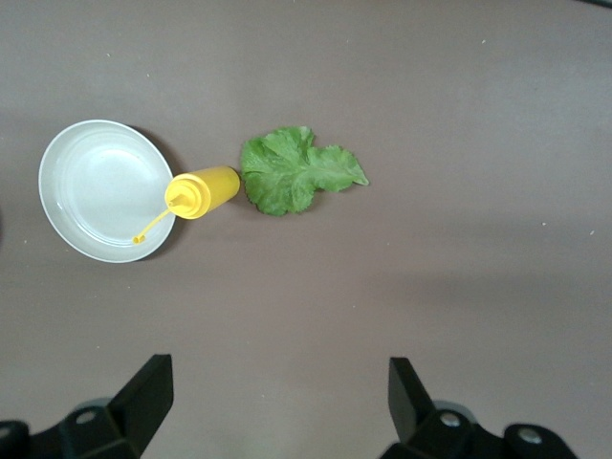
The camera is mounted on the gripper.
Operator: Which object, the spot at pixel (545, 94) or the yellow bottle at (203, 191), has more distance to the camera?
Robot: I'd go with the spot at pixel (545, 94).
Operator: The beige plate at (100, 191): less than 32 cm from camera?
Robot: no
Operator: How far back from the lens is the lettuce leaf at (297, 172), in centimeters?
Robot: 49.4 cm from the camera.
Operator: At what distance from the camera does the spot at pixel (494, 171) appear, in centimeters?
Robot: I'd estimate 48.4 cm.
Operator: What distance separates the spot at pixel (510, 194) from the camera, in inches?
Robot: It's 19.2 in away.
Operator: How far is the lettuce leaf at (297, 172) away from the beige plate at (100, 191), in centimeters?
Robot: It's about 28.6 cm.
